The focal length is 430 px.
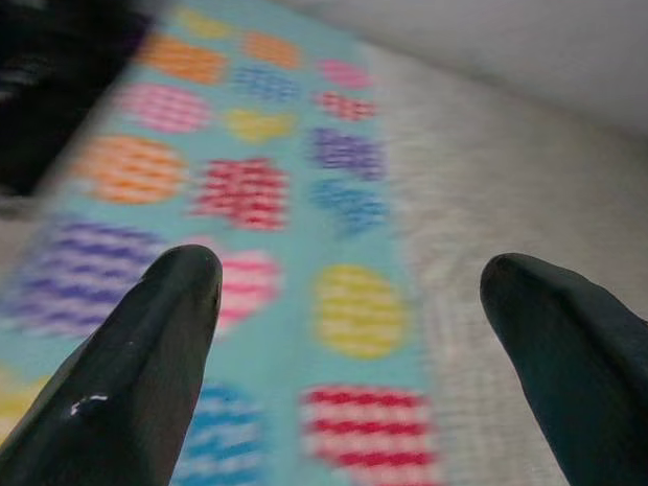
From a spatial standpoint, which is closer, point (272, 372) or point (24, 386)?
point (24, 386)

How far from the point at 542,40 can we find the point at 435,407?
87.1 centimetres

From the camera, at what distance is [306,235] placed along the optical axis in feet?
1.311

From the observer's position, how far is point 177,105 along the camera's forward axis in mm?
476

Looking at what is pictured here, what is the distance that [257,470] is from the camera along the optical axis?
0.813 feet

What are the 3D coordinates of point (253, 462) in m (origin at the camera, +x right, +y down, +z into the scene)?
(-0.041, 0.129, 0.250)

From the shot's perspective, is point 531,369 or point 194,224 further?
point 194,224

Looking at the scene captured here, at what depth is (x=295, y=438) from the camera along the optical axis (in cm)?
26.7

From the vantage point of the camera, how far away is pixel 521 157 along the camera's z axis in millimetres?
739

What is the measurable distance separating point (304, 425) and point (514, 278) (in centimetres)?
22.1

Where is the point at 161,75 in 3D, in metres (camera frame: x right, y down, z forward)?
(-0.193, -0.200, 0.508)

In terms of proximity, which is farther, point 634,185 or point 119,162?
point 634,185

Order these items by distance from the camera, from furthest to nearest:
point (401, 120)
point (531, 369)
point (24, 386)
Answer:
point (401, 120)
point (24, 386)
point (531, 369)

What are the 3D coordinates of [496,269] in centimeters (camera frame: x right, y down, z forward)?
(4.0, 0.6, 9.8)

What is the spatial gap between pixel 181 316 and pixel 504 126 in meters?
0.837

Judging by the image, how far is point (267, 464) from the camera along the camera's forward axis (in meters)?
0.252

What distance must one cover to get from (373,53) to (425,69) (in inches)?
4.60

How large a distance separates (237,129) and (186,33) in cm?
23.3

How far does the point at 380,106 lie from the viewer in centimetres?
67.4

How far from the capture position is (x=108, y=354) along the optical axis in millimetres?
61

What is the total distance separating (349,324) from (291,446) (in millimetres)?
109

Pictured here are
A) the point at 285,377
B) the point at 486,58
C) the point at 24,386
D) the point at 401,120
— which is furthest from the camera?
the point at 486,58

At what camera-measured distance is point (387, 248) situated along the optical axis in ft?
1.402
